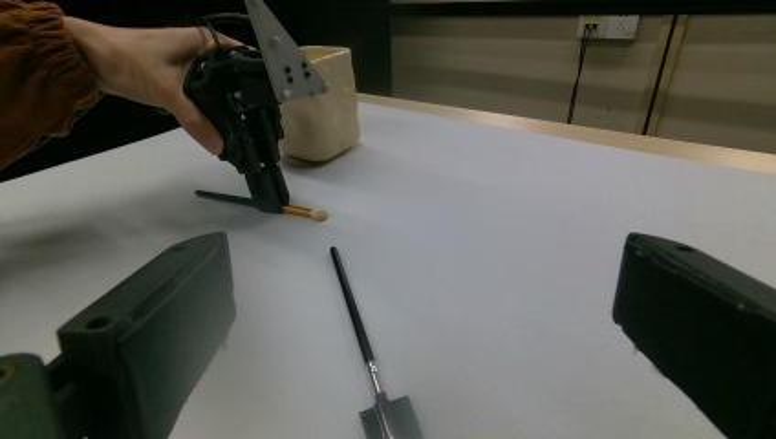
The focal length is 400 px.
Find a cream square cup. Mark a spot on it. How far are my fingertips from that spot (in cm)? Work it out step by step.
Where the fingertips would meet: at (418, 242), depth ≈ 11.2 cm
Cream square cup: at (319, 121), depth ≈ 41.9 cm
Forward = object depth - fingertip depth = 41.9 - 11.2 = 30.7 cm
Right of the fingertips ≈ -8.0 cm
Down from the fingertips ≈ -10.9 cm
Distance = √(forward² + right² + down²) = √(30.7² + (-8.0)² + (-10.9)²) = 33.5 cm
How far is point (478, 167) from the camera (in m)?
0.404
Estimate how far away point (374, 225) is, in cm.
33.1
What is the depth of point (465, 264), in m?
0.280
